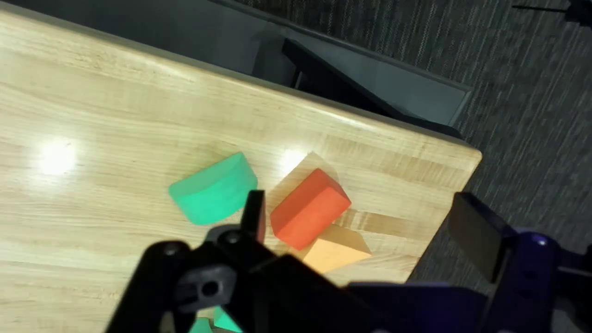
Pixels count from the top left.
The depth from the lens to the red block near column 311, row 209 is 13.2 inches.
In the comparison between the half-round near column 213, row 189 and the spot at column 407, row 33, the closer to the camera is the half-round near column 213, row 189.
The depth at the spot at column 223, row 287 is 4.5 inches.
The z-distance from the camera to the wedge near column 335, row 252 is 14.2 inches.
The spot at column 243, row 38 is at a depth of 47.6 inches.
